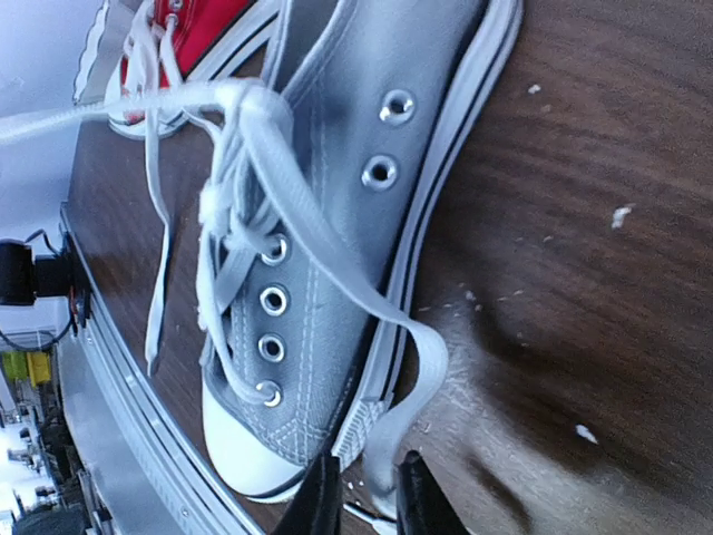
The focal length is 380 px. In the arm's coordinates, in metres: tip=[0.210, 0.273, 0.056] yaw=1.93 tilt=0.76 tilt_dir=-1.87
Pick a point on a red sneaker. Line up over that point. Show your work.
Red sneaker: at (179, 41)
Where the gripper would land: (444, 415)
Offset right in the image: about -0.130 m
Offset up in the image: about 0.189 m
Image right, in the arm's axes = (cos(yaw), sin(yaw)) = (cos(1.93), sin(1.93)) = (-0.352, 0.936)
Image up, in the arm's axes = (-sin(yaw), cos(yaw)) = (-0.936, -0.352)
Move = offset right * image right + offset up * image up = -0.130 * (-0.352, 0.936) + 0.189 * (-0.936, -0.352) = (-0.131, -0.188) m
New position = tip + move = (0.210, 0.273) + (-0.131, -0.188) = (0.079, 0.085) m
Distance to move = sqrt((-0.131)^2 + (-0.188)^2) = 0.229 m
Lined up to begin with (within 0.02 m)? 0.229 >= 0.02, so no
